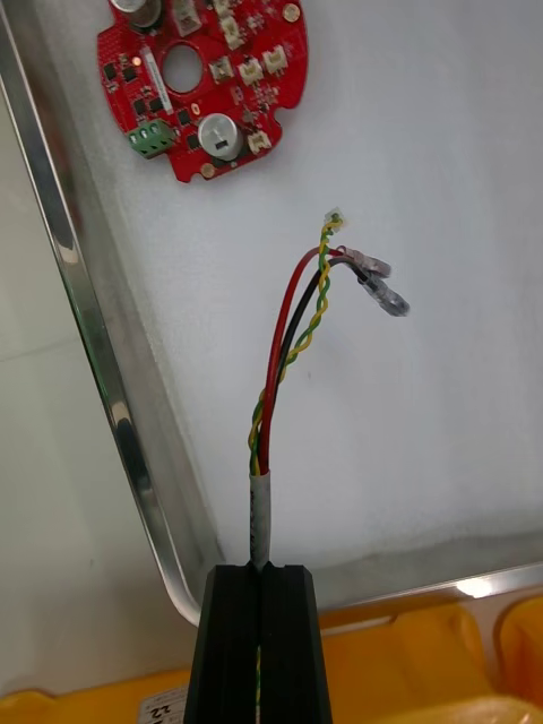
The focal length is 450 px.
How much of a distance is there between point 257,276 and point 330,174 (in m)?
0.06

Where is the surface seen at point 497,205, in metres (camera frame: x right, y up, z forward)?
(0.108, 0.072, 0.204)

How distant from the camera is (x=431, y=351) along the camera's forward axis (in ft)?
0.71

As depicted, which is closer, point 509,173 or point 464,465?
point 509,173

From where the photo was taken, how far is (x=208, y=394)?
223 millimetres

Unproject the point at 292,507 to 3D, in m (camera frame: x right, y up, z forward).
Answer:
(0.016, -0.076, 0.233)

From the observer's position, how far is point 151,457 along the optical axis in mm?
207

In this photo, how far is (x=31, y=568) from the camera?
0.25m

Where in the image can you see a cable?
[292, 326]

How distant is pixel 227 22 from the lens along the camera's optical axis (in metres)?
0.18

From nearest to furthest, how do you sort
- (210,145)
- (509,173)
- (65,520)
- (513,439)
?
(210,145) < (509,173) < (513,439) < (65,520)

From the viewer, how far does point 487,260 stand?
0.21 metres

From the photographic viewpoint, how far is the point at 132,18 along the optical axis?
0.579 ft

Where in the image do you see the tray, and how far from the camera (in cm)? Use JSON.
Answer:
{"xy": [92, 339], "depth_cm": 19.2}

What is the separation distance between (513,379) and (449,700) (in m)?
0.15

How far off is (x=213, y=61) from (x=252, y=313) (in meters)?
0.11

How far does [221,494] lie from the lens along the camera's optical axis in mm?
233

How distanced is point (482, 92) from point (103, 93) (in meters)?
0.17

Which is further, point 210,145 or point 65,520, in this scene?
point 65,520
